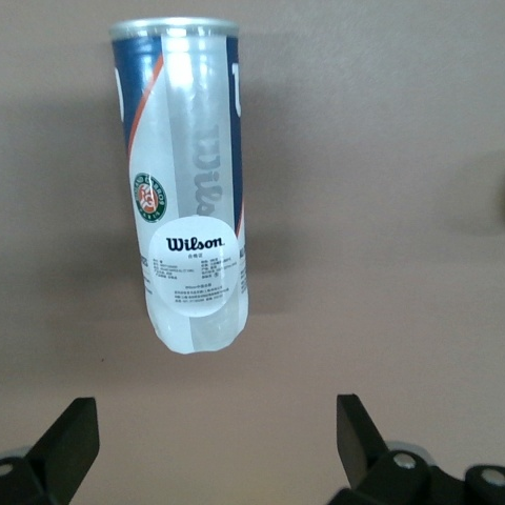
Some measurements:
For the jaws to reach the can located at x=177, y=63, they need to travel two centimetres to the left, fifteen centimetres up and seven centimetres forward.
